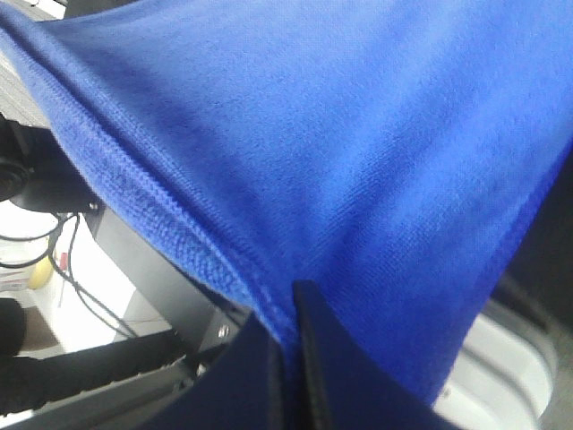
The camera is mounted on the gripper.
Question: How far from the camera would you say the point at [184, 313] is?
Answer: Estimated at 48.4 cm.

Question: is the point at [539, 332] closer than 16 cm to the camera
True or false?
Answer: false

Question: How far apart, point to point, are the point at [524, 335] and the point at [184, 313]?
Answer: roughly 32.3 cm

